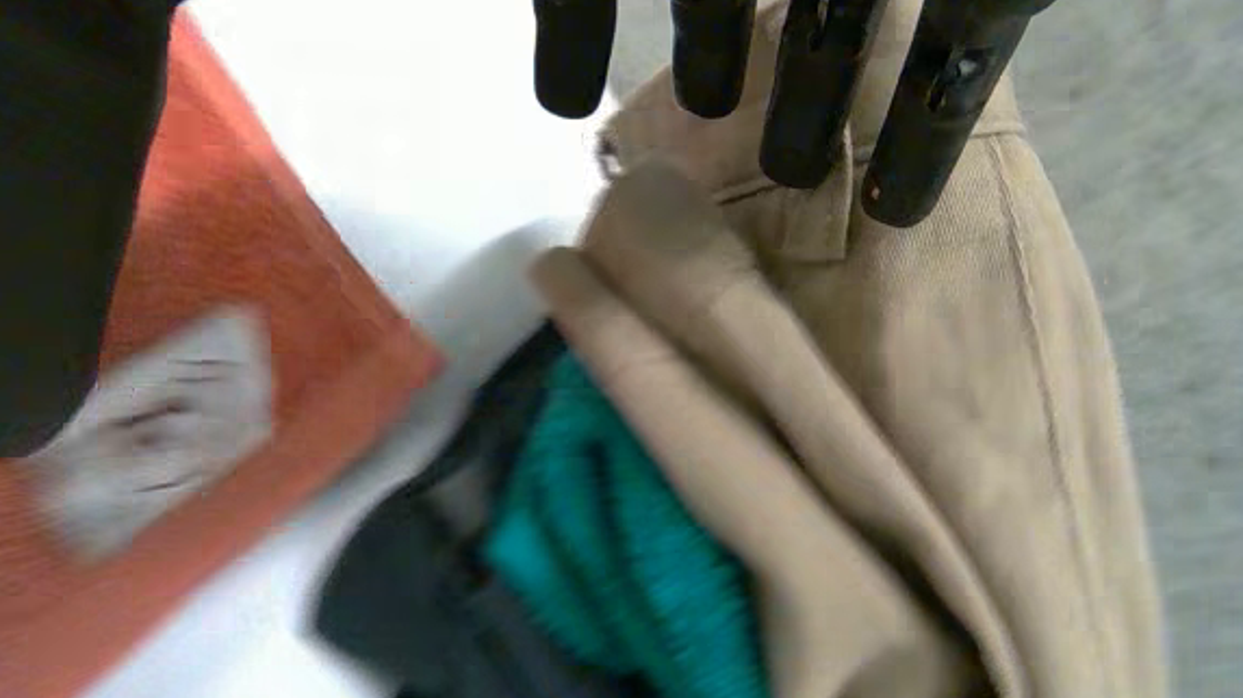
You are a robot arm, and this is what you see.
The estimated depth of the white care label from the camera is 199 mm.
A grasp on the white care label requires a jaw opening of about 34 mm.
